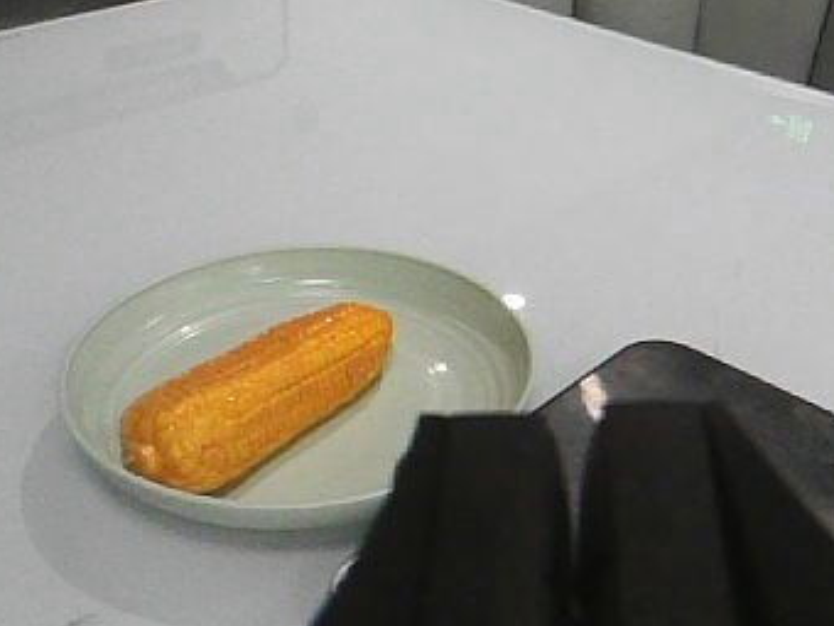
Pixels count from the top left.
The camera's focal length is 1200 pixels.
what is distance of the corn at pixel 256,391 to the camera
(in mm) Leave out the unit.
471
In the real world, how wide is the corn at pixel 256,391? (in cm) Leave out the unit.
4.4
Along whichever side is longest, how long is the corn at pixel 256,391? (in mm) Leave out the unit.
123
